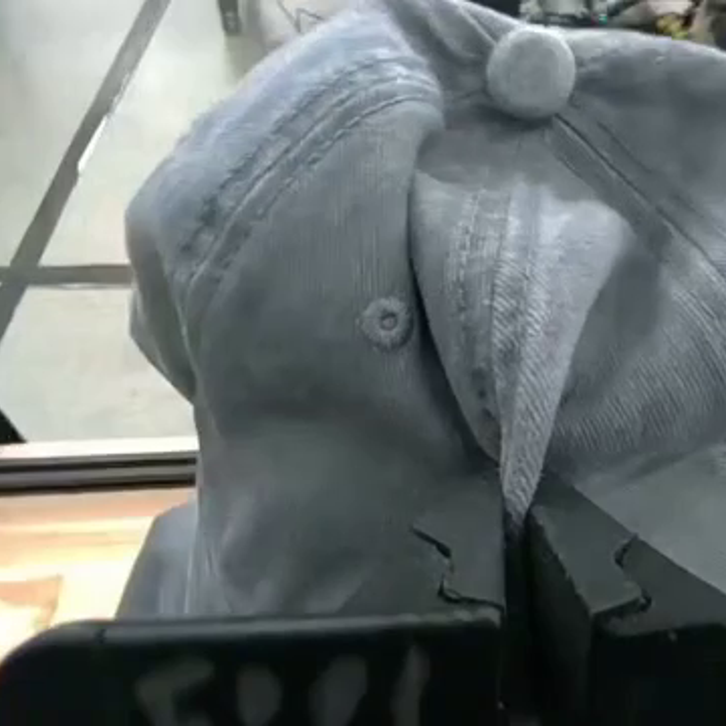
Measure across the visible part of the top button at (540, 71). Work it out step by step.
Actual size ≈ 1.6 cm
Edge pixels: (485, 71), (575, 71)
Apparent size = 575 - 485 = 90 px
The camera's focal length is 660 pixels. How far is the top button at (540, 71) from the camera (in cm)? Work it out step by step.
Distance = focal length · actual size / apparent size = 660 · 1.6 / 90 = 11.7 cm
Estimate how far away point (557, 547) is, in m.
0.07
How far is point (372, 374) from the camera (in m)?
0.11
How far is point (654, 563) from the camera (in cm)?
7.0
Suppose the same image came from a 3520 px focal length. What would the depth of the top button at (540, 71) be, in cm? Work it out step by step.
Distance = focal length · actual size / apparent size = 3520 · 1.6 / 90 = 62.6 cm
